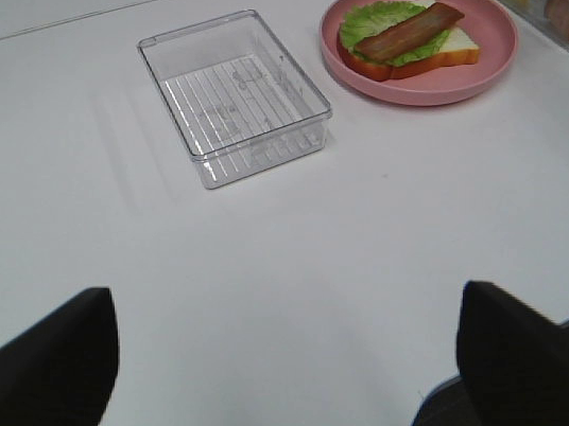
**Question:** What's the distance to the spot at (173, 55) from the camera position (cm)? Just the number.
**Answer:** 55.6

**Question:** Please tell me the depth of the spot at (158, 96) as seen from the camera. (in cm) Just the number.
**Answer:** 55.3

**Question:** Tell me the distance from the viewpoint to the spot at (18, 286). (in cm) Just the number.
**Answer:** 41.8

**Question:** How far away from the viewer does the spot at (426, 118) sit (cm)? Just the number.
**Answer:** 51.8

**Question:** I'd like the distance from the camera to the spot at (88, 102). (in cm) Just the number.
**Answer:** 55.2

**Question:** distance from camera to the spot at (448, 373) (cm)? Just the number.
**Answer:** 36.3

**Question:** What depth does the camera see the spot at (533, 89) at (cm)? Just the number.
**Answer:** 53.7

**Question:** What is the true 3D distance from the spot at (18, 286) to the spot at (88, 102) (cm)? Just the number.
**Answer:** 22.0

